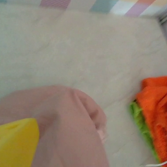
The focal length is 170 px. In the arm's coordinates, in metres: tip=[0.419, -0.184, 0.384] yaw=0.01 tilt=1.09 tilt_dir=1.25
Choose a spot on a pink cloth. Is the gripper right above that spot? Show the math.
Pink cloth: at (65, 127)
Going straight down, the gripper lands at: (15, 154)
Gap right in the picture ≈ 0.079 m
Gap up in the picture ≈ 0.051 m
Picture right, in the arm's axes = (cos(yaw), sin(yaw)) = (cos(0.01), sin(0.01)) = (1.000, 0.010)
Picture up, in the arm's axes = (-sin(yaw), cos(yaw)) = (-0.010, 1.000)
Move = gap right × picture right + gap up × picture up = 0.079 × (1.000, 0.010) + 0.051 × (-0.010, 1.000) = (0.078, 0.052) m
Target = tip + move = (0.419, -0.184) + (0.078, 0.052) = (0.497, -0.132) m
Length of the move = √(0.078² + 0.052²) = 0.094 m
Lined up (within 0.02 m)? 0.094 ≥ 0.02, so no
